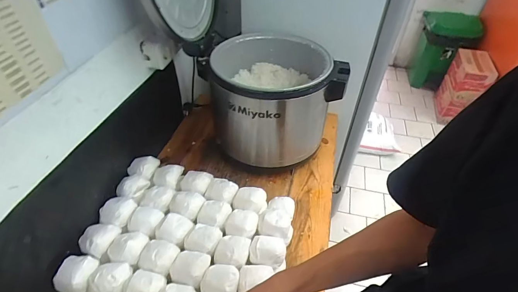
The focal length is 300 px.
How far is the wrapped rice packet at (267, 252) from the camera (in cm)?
70.1
